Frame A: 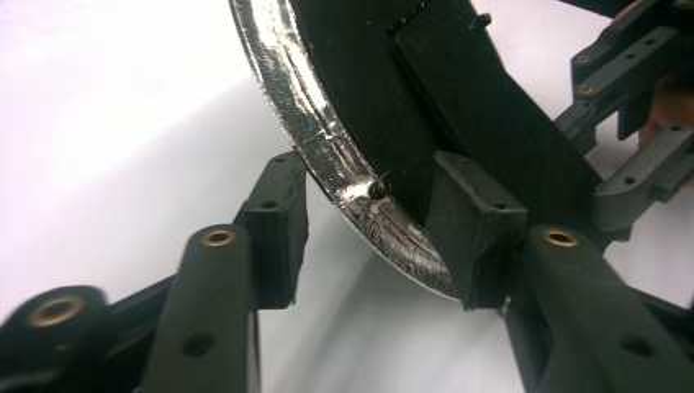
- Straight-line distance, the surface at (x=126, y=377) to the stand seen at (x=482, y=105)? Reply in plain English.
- The distance is about 12.2 centimeters.
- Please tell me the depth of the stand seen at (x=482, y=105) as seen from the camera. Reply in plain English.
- 12.2 centimeters from the camera.
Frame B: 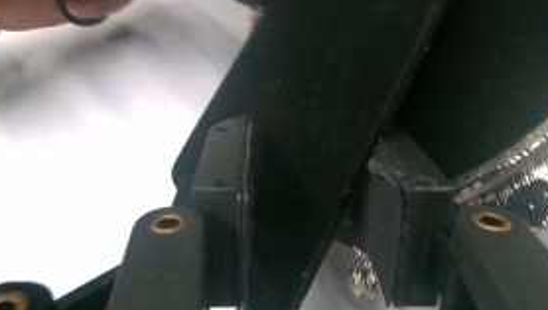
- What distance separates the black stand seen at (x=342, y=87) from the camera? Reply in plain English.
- Close to 8.6 centimeters.
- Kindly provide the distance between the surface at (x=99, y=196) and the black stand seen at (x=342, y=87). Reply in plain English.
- Straight line: 12.7 centimeters.
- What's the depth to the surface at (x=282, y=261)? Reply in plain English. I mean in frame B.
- Around 8.7 centimeters.
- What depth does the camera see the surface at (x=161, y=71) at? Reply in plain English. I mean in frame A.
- I'd estimate 22.3 centimeters.
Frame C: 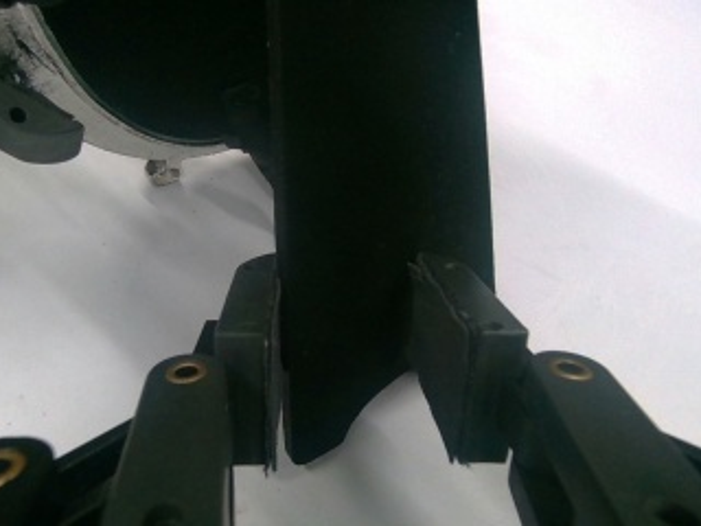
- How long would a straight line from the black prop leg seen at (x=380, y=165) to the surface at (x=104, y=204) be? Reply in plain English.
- roughly 10.9 centimeters
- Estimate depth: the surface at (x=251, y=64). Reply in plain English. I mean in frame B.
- 11.3 centimeters, roughly.
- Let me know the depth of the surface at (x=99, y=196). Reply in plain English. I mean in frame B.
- It's 17.5 centimeters away.
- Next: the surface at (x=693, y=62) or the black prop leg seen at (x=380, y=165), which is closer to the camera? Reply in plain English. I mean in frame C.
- The black prop leg seen at (x=380, y=165) is nearer the lens.
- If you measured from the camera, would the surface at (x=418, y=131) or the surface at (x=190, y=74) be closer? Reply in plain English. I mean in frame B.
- The surface at (x=418, y=131) is nearer the lens.
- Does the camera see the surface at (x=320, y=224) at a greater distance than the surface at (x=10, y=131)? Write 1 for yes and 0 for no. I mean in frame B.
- 0
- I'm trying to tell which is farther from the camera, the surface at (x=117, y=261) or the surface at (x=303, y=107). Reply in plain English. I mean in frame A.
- It would be the surface at (x=117, y=261).
